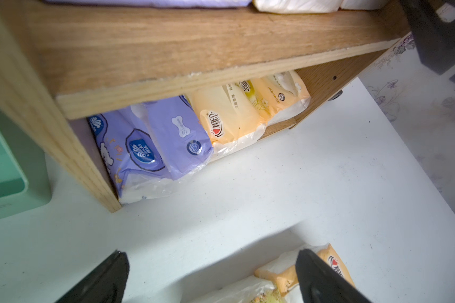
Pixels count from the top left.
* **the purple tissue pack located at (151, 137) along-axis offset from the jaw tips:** 86 millimetres.
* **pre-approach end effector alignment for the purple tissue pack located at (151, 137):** Left: 55 millimetres, up: 31 millimetres.
